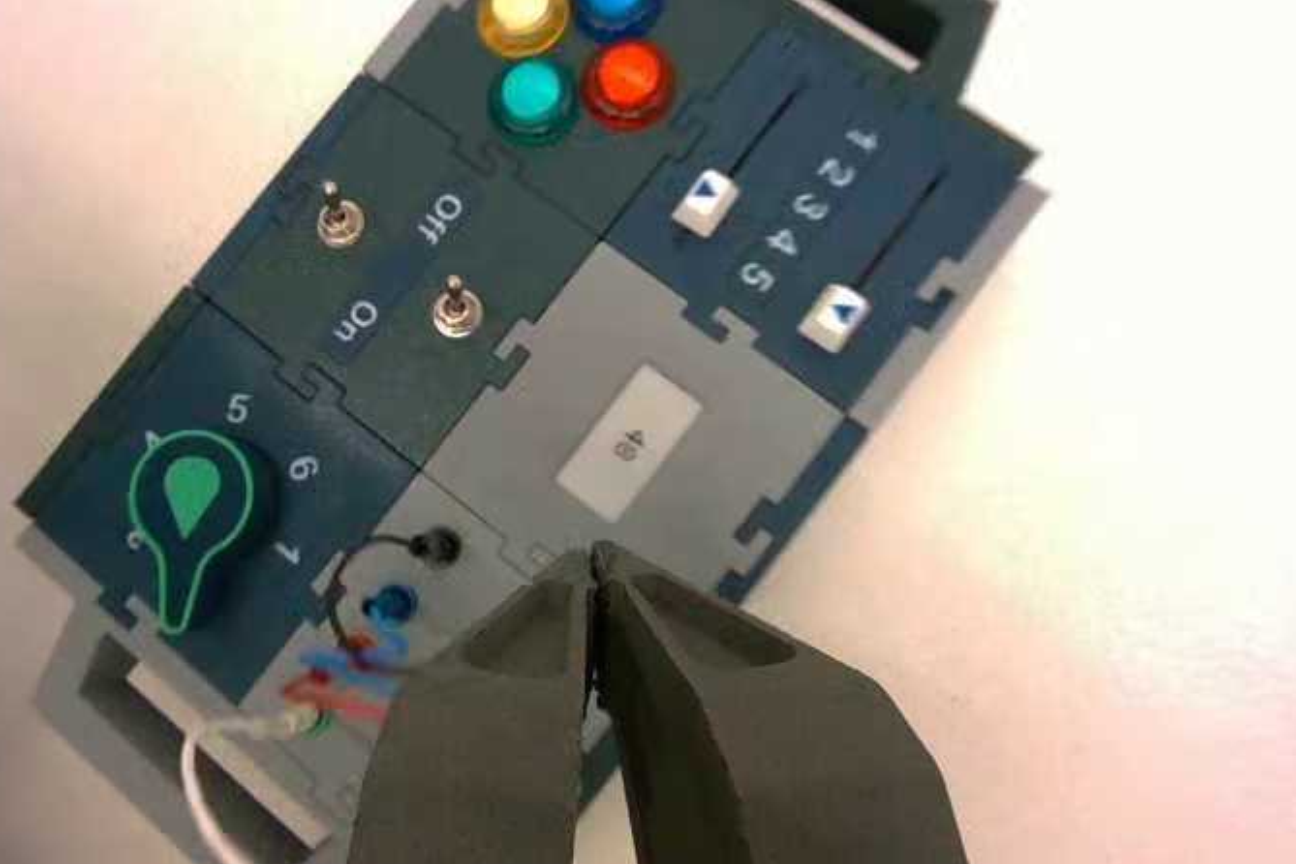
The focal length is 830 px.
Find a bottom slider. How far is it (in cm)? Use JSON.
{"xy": [837, 318], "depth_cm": 25.4}
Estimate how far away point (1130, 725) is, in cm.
32.3
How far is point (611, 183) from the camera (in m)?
0.282
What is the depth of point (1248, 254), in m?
0.342
